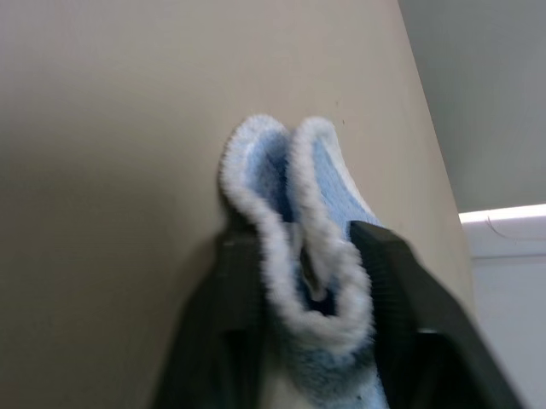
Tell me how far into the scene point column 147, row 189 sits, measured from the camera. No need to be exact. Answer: The camera is separated from point column 147, row 189 by 8 centimetres.
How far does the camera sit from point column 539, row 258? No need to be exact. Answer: The distance from the camera to point column 539, row 258 comes out to 86 centimetres.
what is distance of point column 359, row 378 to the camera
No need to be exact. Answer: The distance from the camera to point column 359, row 378 is 7 centimetres.
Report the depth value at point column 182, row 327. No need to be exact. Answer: Point column 182, row 327 is at a depth of 6 centimetres.
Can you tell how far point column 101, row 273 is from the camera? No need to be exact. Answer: Seen from the camera, point column 101, row 273 lies at a depth of 7 centimetres.
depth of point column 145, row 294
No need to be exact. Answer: The picture puts point column 145, row 294 at a depth of 7 centimetres.
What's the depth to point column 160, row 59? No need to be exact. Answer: The estimated depth of point column 160, row 59 from the camera is 8 centimetres.
